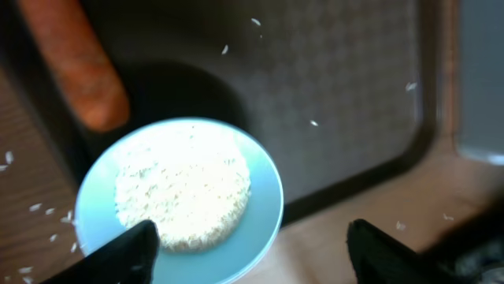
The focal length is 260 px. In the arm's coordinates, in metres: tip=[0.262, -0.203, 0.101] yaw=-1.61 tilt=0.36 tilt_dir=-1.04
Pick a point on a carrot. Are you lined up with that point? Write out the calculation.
Carrot: at (79, 64)
Going straight down, the gripper lands at: (213, 158)
Offset right in the image ≈ -0.070 m
Offset up in the image ≈ 0.061 m
Image right, in the arm's axes = (cos(yaw), sin(yaw)) = (cos(-1.61), sin(-1.61)) = (-0.039, -0.999)
Image up, in the arm's axes = (-sin(yaw), cos(yaw)) = (0.999, -0.039)
Move = offset right × image right + offset up × image up = -0.070 × (-0.039, -0.999) + 0.061 × (0.999, -0.039) = (0.064, 0.068) m
Goal = tip + move = (0.262, -0.203) + (0.064, 0.068) = (0.326, -0.135) m
Distance to move = √(0.064² + 0.068²) = 0.093 m
Lined up (within 0.02 m)? 0.093 ≥ 0.02, so no
